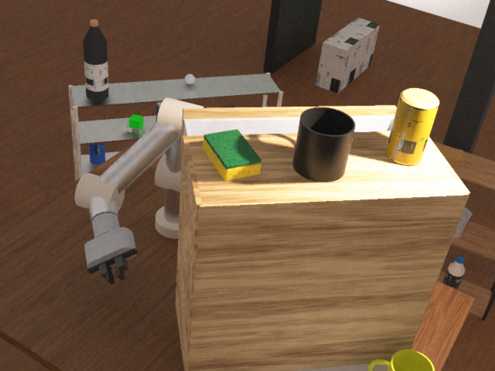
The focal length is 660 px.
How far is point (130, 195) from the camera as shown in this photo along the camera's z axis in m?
1.72

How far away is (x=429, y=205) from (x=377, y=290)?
204 mm

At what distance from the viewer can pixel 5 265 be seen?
4.847ft

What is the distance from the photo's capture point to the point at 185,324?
124.8 cm

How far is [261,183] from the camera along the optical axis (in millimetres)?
1078

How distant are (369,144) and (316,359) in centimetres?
44.5

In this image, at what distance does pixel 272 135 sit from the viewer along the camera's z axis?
119.9 cm

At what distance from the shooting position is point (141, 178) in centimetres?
178.3

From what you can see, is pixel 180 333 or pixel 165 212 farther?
pixel 165 212

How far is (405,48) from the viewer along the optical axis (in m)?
4.94

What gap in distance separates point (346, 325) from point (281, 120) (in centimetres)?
41.8

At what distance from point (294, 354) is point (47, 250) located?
0.63 metres

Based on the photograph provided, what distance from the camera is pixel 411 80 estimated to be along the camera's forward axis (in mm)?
4520

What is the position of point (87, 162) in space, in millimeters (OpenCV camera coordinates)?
(-685, -98, 2822)

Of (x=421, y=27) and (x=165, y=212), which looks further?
(x=421, y=27)

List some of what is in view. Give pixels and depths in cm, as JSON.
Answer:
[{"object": "mug", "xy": [321, 148], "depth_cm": 105.8}, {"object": "can", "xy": [411, 126], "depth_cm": 111.2}]

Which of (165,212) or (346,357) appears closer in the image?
(346,357)

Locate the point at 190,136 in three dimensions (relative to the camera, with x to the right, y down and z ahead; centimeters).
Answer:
(-10.1, -8.7, 117.1)
